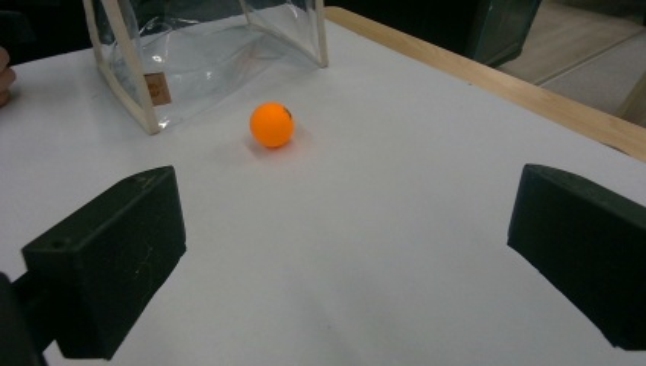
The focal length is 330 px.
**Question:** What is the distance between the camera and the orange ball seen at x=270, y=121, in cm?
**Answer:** 29.1 centimeters.

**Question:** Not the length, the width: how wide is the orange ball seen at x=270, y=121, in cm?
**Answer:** 3.8 centimeters.

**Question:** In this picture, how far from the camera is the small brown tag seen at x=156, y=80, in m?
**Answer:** 0.308 meters.

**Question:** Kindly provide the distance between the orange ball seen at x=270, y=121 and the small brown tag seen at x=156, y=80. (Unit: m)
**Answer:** 0.119 meters.

